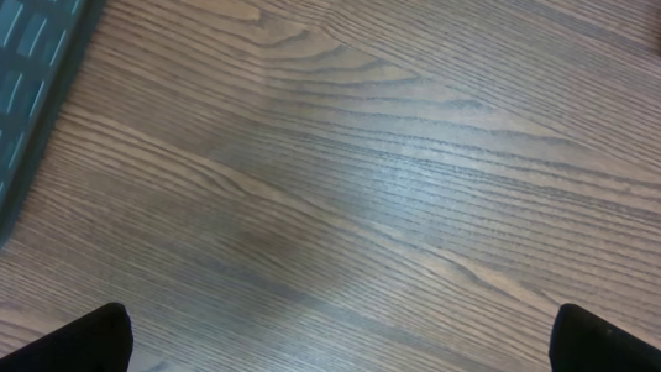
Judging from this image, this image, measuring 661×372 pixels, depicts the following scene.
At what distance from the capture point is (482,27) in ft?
1.03

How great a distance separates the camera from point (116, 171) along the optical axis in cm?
31.2

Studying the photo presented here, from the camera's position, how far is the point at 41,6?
23.2 centimetres

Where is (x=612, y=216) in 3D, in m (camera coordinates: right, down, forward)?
(0.227, 0.025, 0.319)

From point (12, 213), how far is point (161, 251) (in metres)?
0.11

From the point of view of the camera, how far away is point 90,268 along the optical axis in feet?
1.03

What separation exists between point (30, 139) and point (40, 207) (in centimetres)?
6.2

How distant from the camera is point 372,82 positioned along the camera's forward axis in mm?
313

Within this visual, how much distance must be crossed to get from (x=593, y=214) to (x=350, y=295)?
8.13 inches

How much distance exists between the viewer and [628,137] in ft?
1.04

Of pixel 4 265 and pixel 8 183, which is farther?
pixel 4 265

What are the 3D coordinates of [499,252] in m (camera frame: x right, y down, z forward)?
(0.135, 0.053, 0.319)

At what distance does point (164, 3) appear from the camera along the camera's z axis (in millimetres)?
309

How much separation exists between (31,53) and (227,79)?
0.12m

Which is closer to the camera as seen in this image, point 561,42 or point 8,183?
point 8,183

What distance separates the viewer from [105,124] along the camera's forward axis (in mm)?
311

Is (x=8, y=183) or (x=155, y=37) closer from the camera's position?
(x=8, y=183)

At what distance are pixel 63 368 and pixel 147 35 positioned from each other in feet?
0.96

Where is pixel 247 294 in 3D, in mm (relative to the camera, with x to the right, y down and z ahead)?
(-65, 86, 316)

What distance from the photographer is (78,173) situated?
311mm

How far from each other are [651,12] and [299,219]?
0.33 m
